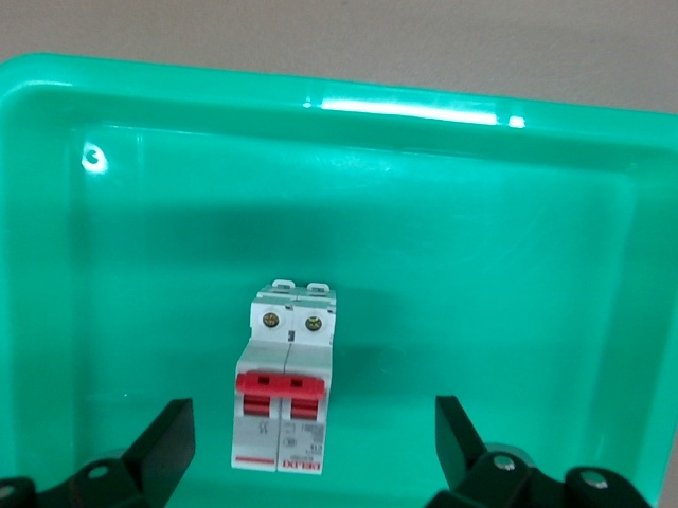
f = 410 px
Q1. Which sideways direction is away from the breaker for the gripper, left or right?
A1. Right.

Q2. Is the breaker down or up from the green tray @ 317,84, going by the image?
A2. Down.

